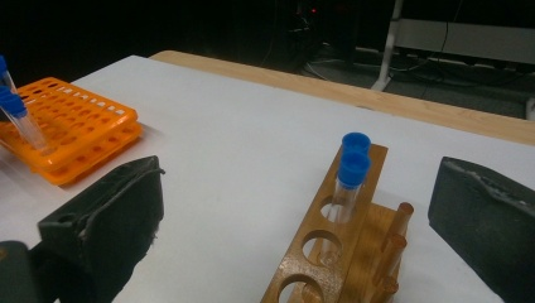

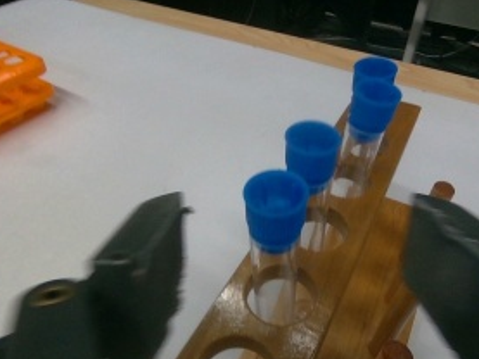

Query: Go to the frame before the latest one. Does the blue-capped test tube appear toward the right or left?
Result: left
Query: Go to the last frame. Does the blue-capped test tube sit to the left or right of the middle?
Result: right
